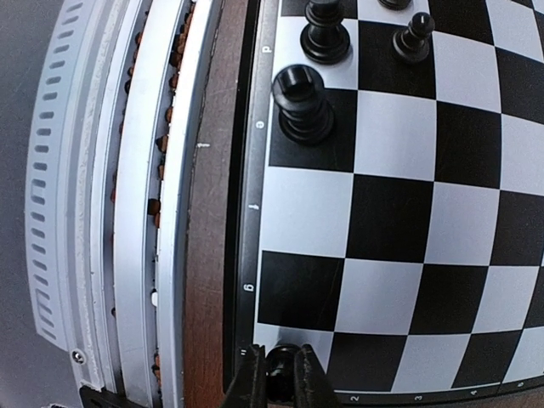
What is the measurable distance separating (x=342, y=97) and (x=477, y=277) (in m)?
0.091

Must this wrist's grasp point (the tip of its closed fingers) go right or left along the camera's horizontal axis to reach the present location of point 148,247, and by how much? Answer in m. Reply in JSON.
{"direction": "left", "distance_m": 0.068}

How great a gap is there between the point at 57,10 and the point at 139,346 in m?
0.238

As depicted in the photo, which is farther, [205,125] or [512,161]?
[205,125]

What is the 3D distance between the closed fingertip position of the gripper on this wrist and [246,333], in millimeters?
25

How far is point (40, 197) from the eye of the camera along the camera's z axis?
14.3 centimetres

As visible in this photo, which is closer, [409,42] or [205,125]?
[409,42]

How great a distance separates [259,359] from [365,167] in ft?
0.245

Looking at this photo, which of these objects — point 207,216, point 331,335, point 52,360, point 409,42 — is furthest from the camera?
point 52,360

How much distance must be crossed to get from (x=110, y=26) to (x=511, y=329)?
0.266 meters

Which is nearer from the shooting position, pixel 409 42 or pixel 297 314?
pixel 409 42

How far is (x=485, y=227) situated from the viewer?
9.5 cm

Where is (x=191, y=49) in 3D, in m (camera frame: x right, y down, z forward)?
(-0.042, -0.075, 0.125)

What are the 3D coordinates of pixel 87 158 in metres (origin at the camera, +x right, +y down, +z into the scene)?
(-0.103, -0.024, 0.134)

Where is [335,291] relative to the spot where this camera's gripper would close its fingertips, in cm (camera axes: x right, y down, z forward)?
(2.1, -2.0, 1.3)

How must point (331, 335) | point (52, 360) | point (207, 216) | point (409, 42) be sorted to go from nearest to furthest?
point (409, 42)
point (331, 335)
point (207, 216)
point (52, 360)

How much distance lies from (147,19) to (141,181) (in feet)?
0.301

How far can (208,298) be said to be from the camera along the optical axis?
0.435 feet

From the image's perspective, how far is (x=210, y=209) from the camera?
0.129m

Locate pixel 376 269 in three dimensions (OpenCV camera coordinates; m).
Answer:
(0.038, 0.026, 0.103)

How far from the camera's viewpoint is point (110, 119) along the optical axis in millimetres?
135

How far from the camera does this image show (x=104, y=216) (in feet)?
0.456

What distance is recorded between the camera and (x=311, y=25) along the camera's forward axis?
3.44 inches

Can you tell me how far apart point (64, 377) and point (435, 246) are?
10.40 inches

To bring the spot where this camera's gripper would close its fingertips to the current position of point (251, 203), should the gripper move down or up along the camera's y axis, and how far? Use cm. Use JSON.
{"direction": "up", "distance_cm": 5.4}

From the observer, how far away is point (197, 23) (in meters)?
0.124

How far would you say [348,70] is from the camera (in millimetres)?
99
